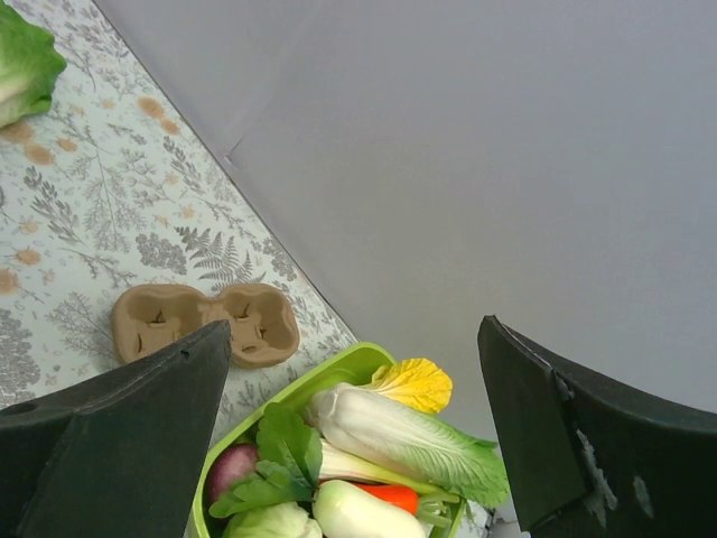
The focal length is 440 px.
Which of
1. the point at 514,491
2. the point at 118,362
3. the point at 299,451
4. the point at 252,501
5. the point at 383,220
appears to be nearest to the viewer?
the point at 514,491

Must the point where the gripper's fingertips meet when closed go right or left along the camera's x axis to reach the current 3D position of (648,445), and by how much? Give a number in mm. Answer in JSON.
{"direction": "right", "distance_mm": 43}

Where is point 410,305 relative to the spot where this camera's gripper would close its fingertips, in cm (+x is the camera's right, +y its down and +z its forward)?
(8.2, 3.0, 53.8)

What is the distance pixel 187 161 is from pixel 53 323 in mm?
322

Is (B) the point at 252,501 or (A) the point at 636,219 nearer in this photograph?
(B) the point at 252,501

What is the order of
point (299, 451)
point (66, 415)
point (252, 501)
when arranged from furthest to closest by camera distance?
point (299, 451), point (252, 501), point (66, 415)

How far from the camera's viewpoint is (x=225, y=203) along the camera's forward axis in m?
0.691

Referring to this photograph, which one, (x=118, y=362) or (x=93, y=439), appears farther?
(x=118, y=362)

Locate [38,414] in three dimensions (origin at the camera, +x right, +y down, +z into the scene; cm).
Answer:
(-5.2, 2.3, 7.1)

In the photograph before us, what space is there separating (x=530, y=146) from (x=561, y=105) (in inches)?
2.11

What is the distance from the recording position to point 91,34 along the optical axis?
0.672 metres

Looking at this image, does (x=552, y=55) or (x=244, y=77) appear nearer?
(x=552, y=55)

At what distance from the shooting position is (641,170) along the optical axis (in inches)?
19.02

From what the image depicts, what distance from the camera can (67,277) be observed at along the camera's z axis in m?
0.484

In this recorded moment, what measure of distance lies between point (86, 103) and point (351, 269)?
1.461 feet

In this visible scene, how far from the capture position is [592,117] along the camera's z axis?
0.484 meters

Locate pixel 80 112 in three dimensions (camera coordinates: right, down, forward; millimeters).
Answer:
(-380, -220, 593)

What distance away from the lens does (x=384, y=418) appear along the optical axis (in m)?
0.488

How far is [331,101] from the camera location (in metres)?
0.613

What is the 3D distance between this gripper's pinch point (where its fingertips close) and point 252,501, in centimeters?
32.7

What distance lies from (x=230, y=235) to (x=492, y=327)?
583 mm

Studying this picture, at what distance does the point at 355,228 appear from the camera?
26.62 inches

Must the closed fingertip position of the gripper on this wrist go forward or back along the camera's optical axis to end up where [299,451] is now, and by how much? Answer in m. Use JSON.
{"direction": "forward", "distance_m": 0.287}

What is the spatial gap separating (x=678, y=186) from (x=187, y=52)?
701 millimetres

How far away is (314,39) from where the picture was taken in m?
0.588

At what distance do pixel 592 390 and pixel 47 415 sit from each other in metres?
0.097

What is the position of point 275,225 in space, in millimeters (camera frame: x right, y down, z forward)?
(-139, -80, 733)
